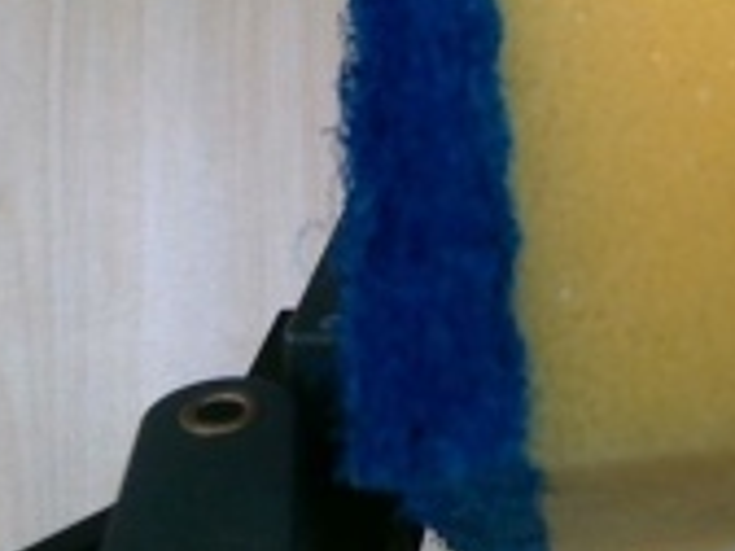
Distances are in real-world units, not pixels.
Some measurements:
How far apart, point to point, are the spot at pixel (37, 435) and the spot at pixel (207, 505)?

0.183 m

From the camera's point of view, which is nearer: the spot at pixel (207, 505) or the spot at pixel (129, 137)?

the spot at pixel (207, 505)

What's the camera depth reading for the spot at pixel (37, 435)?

0.237 m

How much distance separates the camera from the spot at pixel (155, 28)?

0.270 m

